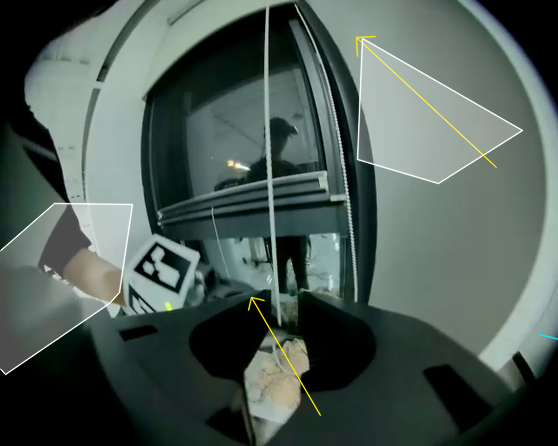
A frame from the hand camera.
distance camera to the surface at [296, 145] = 28.2cm.
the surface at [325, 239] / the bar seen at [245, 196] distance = 29.7cm.
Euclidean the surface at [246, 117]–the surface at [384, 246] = 46.1cm.
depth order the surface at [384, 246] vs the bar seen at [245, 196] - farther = The bar seen at [245, 196].
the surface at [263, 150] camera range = 31.4cm.
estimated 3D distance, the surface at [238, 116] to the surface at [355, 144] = 33.2cm.
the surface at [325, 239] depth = 43.7cm.
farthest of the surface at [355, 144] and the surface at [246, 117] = The surface at [246, 117].
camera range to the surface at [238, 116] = 31.5cm.
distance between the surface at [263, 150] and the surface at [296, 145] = 8.8cm.
